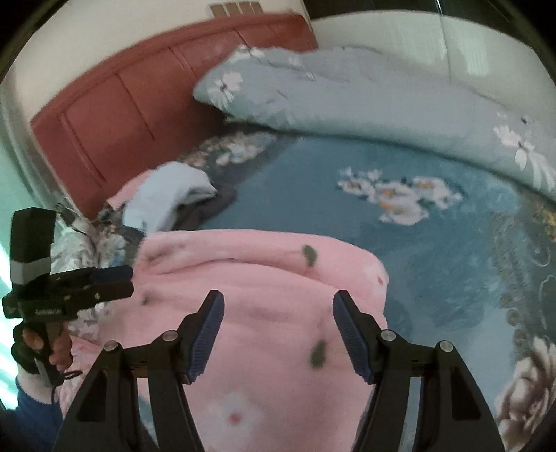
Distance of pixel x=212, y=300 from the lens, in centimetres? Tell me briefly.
Seen from the camera, pixel x=212, y=300 lies at a depth of 9.9 cm.
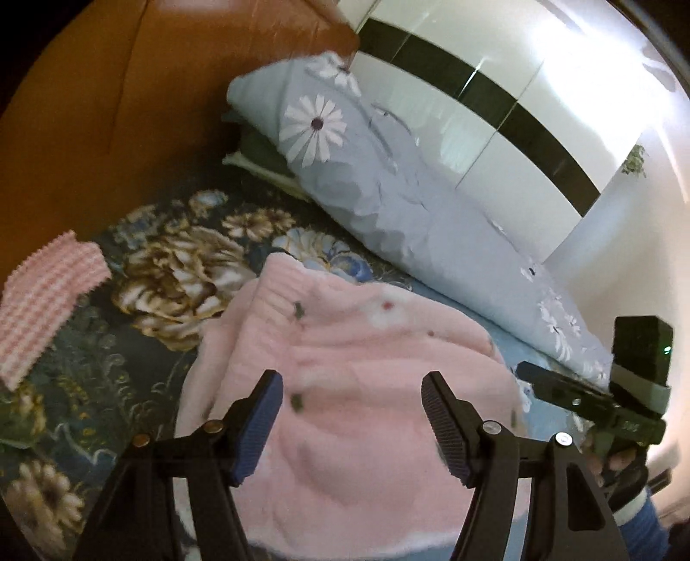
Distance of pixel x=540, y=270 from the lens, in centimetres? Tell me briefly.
Seen from the camera, pixel x=540, y=270 lies at a depth of 127.9 cm.
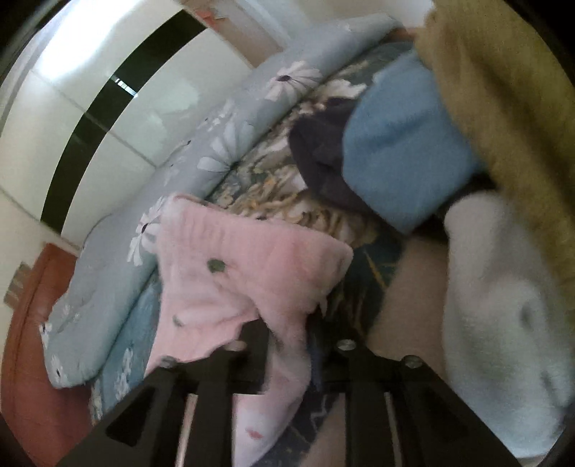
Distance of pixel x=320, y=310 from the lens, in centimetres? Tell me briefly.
Seen from the camera, pixel x=320, y=310 lies at a depth of 10.5 cm.
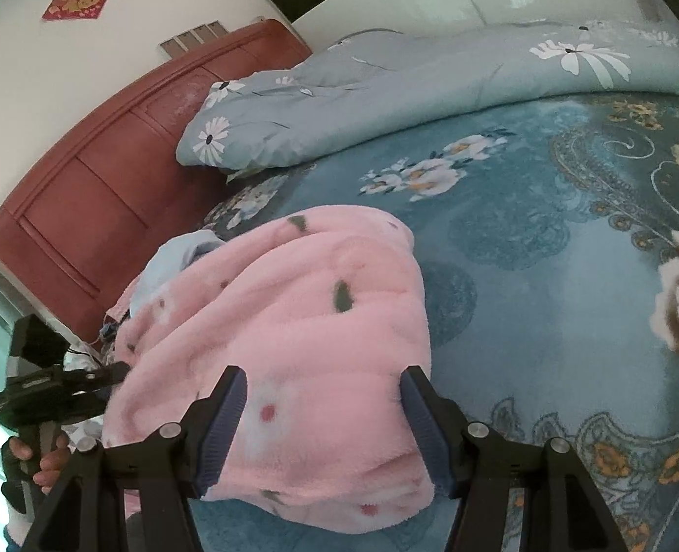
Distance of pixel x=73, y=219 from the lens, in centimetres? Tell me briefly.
Seen from the camera, pixel x=73, y=219 lies at a depth of 62.2 cm.
